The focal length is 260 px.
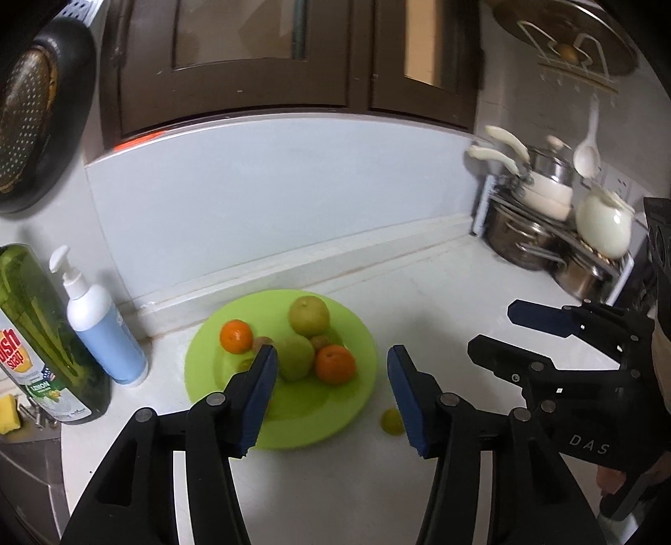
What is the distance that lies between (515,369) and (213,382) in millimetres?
273

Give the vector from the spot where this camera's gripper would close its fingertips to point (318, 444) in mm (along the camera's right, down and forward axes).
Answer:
(-13, 119, 82)

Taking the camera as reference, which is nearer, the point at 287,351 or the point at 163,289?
the point at 287,351

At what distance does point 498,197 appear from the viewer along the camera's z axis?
479mm

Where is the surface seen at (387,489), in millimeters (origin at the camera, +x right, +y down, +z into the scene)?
(50, 185, 174)

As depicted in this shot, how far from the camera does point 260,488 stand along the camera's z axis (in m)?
0.171

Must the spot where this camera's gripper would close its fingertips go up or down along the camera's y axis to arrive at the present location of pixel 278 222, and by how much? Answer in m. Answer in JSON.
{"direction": "up", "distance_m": 0.118}

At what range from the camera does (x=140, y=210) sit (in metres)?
0.223

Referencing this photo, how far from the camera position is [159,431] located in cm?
6.1

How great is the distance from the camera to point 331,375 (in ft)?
0.799

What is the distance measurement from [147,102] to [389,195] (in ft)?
1.298

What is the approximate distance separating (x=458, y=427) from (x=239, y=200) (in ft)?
1.005

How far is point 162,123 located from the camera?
0.741 ft

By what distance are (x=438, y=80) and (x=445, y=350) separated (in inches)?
21.30

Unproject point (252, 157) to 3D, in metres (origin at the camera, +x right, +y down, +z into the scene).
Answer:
(-0.092, -0.148, 0.264)

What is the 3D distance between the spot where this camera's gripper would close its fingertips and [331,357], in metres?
0.124

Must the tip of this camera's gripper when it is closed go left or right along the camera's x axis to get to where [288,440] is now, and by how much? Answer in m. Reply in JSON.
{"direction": "left", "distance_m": 0.039}

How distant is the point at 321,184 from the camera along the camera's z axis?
33.2cm

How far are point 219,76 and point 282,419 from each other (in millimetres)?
414

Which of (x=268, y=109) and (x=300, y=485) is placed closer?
(x=300, y=485)

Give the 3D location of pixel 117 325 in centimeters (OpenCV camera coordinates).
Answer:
(-22.6, 4.3, 19.9)

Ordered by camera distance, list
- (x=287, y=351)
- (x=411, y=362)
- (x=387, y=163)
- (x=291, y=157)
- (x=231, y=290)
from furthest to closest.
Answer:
(x=387, y=163) → (x=231, y=290) → (x=291, y=157) → (x=287, y=351) → (x=411, y=362)

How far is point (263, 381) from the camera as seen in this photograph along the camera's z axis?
95 mm

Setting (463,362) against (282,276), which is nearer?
(463,362)

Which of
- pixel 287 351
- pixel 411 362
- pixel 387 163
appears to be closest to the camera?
pixel 411 362

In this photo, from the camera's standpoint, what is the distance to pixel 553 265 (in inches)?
18.12

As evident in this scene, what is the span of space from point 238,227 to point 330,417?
24.6 cm
